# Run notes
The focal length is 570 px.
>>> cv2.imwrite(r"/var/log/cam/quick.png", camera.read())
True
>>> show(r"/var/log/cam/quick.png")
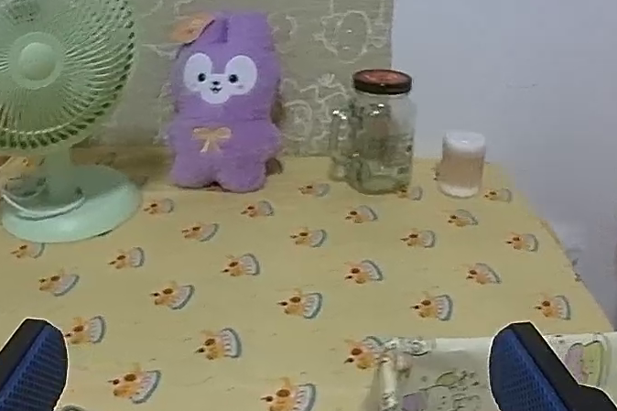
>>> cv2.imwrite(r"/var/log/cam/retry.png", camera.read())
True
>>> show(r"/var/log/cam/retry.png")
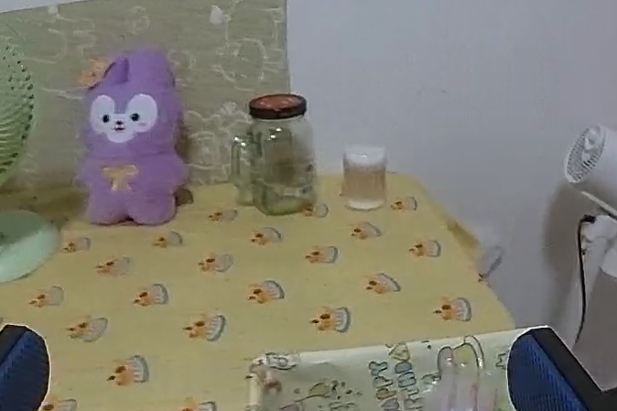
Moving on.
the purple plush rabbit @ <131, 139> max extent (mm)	225
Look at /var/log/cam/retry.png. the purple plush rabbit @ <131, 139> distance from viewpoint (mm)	681
